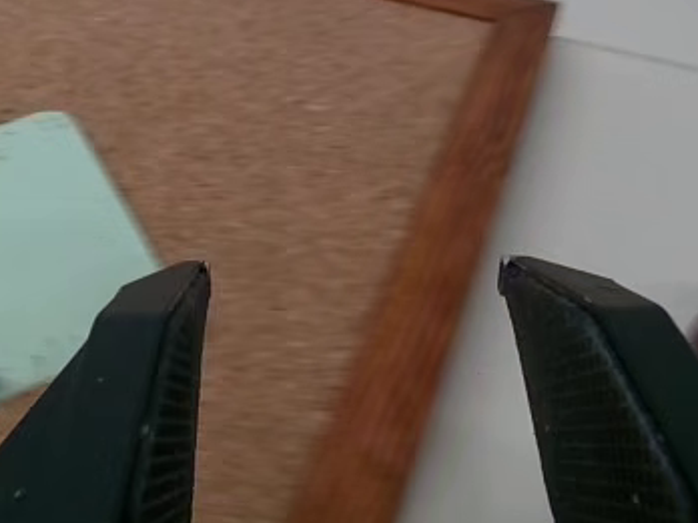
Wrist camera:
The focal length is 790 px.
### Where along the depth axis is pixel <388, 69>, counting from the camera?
0.225 m

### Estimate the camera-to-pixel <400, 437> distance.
0.147 m

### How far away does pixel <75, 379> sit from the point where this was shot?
0.072 m

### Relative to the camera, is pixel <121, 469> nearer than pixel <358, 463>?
Yep

